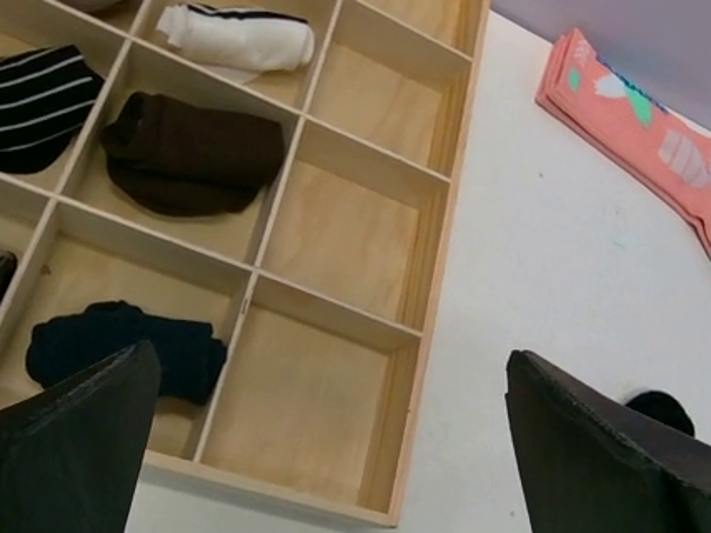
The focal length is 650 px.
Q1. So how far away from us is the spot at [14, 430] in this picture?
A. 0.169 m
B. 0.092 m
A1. B

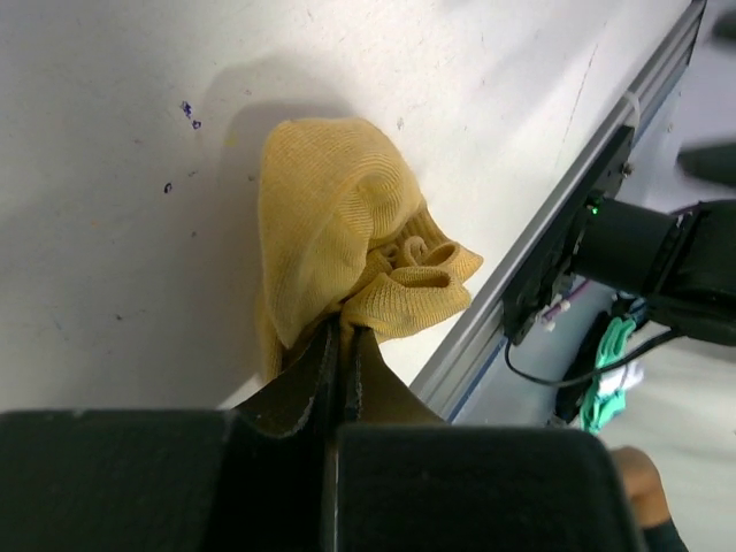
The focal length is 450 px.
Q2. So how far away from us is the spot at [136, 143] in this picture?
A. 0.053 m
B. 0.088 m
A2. B

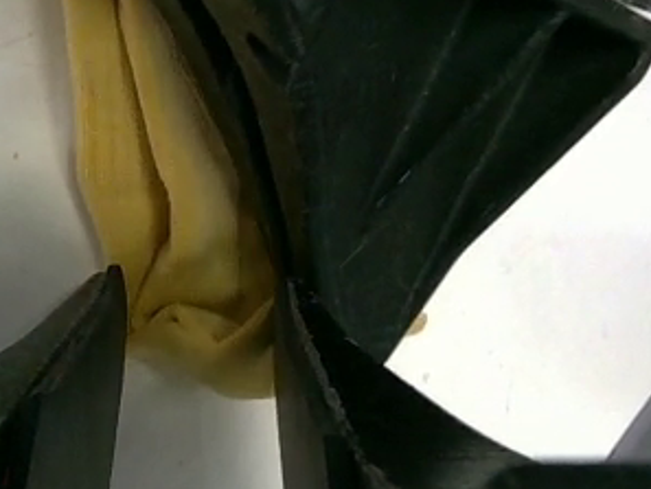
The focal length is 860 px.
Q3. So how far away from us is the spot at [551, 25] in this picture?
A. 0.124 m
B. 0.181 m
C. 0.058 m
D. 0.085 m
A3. A

